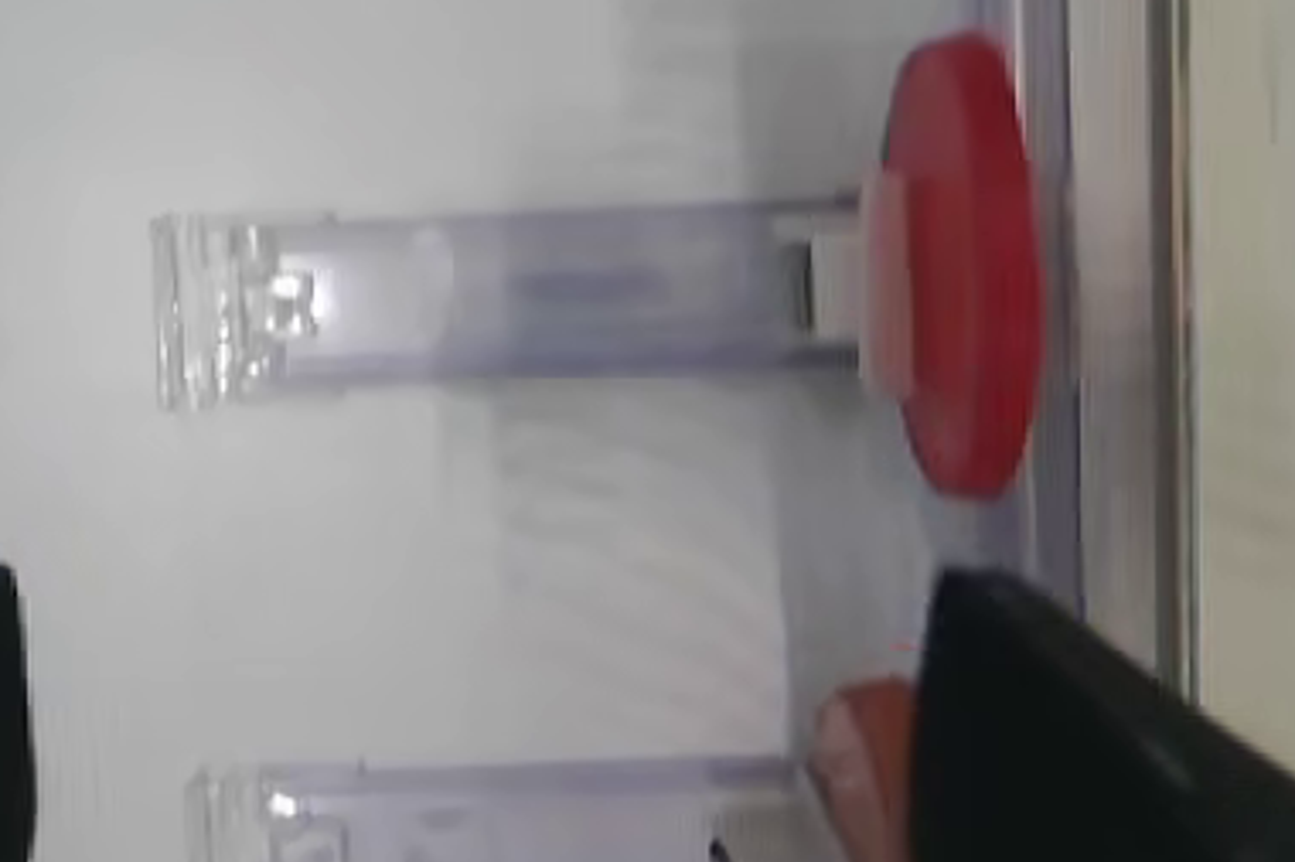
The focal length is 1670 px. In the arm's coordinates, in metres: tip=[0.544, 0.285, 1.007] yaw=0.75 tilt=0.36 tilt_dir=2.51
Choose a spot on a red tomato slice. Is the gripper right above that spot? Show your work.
Red tomato slice: pixel (966, 308)
Going straight down, the gripper lands at: (526, 361)
Gap right in the picture ≈ 0.072 m
Gap up in the picture ≈ 0.015 m
Picture right, in the arm's axes = (cos(yaw), sin(yaw)) = (cos(0.75), sin(0.75)) = (0.732, 0.682)
Picture up, in the arm's axes = (-sin(yaw), cos(yaw)) = (-0.682, 0.732)
Move = gap right * picture right + gap up * picture up = 0.072 * (0.732, 0.682) + 0.015 * (-0.682, 0.732) = (0.042, 0.060) m
Goal = tip + move = (0.544, 0.285) + (0.042, 0.060) = (0.586, 0.345) m
Length of the move = sqrt(0.042^2 + 0.060^2) = 0.073 m
Lined up (within 0.02 m)? 0.073 >= 0.02, so no
